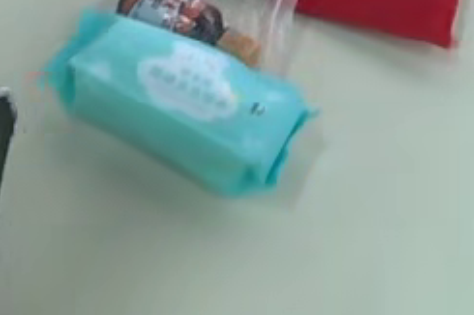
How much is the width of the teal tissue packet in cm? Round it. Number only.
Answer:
5
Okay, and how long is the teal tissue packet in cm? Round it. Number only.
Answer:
9
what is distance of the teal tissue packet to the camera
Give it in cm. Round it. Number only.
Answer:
28
